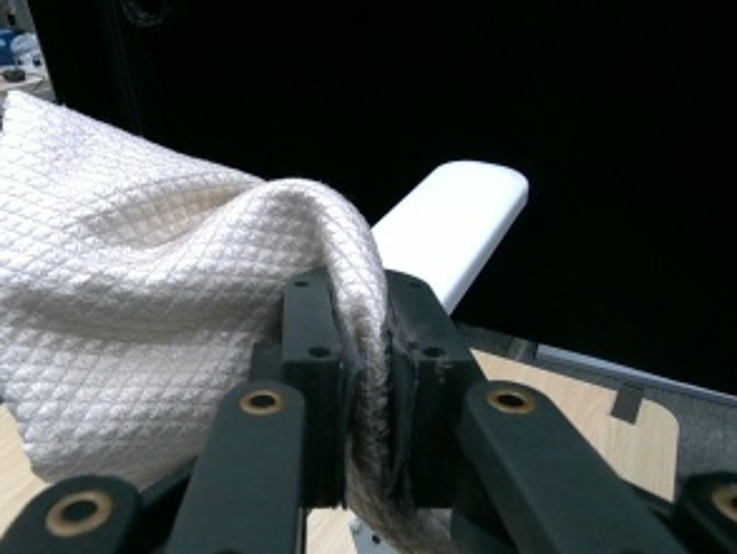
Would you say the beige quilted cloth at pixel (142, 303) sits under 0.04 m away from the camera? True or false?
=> False.
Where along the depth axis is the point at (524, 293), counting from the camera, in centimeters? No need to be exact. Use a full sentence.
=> Looking through the camera, the point at (524, 293) is about 130 cm away.
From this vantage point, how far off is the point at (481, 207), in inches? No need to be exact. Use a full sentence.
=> Measured from the camera, the point at (481, 207) is 7 in away.
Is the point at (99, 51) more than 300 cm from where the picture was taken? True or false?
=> False.
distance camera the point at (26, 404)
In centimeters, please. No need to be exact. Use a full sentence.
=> The estimated depth of the point at (26, 404) from the camera is 9 cm.
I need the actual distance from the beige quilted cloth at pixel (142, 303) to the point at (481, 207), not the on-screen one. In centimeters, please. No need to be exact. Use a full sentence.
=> The 3D distance between the beige quilted cloth at pixel (142, 303) and the point at (481, 207) comes to 13 cm.
